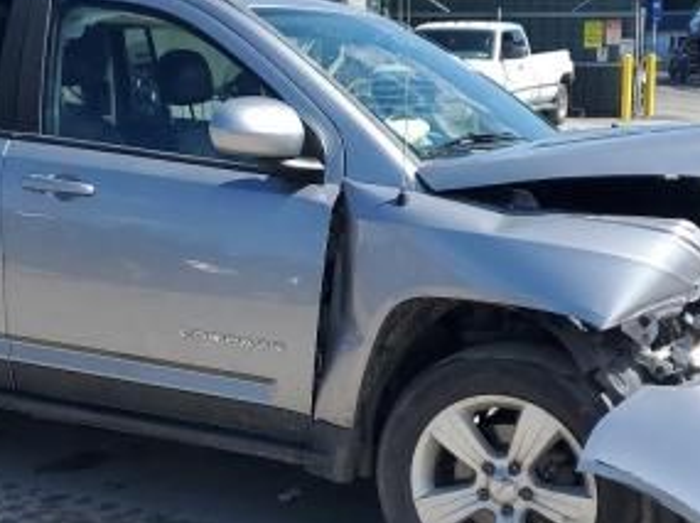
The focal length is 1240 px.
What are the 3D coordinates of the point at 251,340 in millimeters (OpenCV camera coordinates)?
(-319, 255, 3999)

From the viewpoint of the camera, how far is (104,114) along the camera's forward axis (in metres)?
4.39

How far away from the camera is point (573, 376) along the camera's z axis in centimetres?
357

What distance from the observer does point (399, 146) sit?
157 inches

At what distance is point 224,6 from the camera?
4.31m

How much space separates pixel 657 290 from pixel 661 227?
0.26m

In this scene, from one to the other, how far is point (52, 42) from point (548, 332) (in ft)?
6.87

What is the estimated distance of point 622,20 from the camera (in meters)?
32.6

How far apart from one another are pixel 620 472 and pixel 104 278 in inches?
73.5

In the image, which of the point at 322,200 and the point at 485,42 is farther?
the point at 485,42

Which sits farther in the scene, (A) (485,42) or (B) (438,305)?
(A) (485,42)

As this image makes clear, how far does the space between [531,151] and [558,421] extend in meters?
0.90

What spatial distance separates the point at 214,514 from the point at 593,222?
1822 millimetres

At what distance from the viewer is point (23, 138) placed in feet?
14.6

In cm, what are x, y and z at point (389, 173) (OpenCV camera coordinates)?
(12, -27, 389)

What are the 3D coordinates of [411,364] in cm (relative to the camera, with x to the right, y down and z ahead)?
(20, 33, 401)

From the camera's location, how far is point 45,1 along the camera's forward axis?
4.52 metres

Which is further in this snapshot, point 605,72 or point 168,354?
point 605,72

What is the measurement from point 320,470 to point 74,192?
4.20 ft

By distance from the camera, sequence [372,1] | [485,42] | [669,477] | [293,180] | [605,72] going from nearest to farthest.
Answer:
[669,477], [293,180], [485,42], [605,72], [372,1]

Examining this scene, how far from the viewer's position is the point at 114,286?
4.21 meters

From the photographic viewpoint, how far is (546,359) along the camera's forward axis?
3615 mm

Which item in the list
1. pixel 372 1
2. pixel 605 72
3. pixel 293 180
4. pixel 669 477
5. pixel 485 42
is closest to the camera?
pixel 669 477
